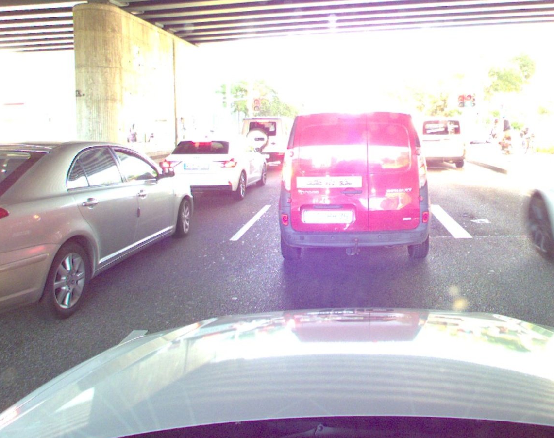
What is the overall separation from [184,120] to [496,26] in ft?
40.8

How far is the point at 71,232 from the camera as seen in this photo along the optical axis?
433 cm

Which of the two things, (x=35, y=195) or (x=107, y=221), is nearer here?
(x=35, y=195)

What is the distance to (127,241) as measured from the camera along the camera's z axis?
549cm

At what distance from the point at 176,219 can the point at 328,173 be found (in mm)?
2528

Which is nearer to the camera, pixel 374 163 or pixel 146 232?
pixel 374 163

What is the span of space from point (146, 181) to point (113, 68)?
26.9 ft

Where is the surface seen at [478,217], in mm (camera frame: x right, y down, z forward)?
(3407, -11, 7630)

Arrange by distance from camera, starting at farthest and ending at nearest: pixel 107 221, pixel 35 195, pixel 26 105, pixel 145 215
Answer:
pixel 26 105 > pixel 145 215 > pixel 107 221 > pixel 35 195

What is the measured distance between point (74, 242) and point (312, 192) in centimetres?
229

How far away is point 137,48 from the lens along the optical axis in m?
14.1

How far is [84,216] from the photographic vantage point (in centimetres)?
450

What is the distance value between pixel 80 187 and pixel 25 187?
0.71 metres

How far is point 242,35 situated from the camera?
59.4 ft

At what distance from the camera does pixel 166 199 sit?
627 centimetres

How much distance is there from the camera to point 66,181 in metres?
4.42

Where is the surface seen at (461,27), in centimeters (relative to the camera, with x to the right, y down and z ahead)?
(709, -718, 1638)

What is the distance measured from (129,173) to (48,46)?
17649 millimetres

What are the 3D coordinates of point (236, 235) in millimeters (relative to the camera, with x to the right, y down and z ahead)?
(-538, 204, 7233)

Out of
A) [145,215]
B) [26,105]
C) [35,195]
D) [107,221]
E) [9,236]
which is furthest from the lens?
[26,105]

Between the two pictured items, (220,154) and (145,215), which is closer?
(145,215)

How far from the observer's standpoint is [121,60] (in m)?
13.2

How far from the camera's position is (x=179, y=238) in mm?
7005
